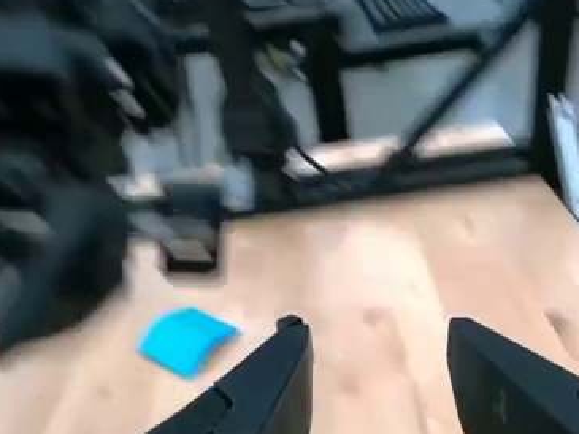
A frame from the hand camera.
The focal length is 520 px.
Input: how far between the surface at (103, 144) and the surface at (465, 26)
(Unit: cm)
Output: 97.7 cm
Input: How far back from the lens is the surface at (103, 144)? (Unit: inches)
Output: 10.5 in
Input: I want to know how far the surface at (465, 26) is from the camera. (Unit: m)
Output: 1.053 m
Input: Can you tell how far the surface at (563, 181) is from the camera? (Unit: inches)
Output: 23.7 in
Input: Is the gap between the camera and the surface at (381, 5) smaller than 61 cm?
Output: no
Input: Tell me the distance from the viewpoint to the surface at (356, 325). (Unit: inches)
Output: 19.8 in
